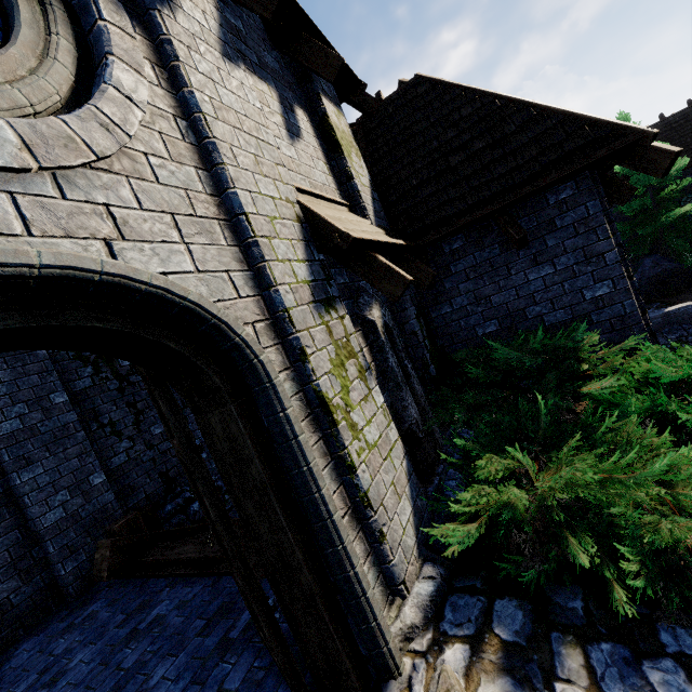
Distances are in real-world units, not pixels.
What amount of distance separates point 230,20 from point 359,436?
4602 mm

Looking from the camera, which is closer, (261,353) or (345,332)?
(261,353)

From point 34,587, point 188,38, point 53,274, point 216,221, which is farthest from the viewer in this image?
point 34,587

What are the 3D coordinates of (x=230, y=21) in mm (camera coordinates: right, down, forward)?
(-1253, -3536, 3766)

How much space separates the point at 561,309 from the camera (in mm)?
5273

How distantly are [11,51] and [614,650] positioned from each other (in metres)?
4.57

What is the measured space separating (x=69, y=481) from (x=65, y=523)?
0.61 meters

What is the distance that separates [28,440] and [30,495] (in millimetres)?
803

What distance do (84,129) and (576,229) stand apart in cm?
568

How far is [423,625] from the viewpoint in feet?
8.18

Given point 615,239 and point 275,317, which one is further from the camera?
point 615,239

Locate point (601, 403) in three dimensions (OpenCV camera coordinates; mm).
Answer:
(2835, 641, 3836)

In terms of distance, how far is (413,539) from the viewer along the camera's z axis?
2.98 meters

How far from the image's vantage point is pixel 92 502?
5.65m

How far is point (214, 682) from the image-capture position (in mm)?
2730

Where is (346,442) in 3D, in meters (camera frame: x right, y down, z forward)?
(0.00, 0.73, 2.60)

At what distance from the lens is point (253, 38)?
163 inches

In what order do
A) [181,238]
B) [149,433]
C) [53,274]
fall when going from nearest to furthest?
[53,274]
[181,238]
[149,433]

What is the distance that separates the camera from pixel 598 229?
4875mm

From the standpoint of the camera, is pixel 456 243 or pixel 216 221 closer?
pixel 216 221

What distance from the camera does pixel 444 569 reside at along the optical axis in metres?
2.89

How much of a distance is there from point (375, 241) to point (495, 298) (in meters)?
2.93

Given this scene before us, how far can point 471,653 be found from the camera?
2.19 meters
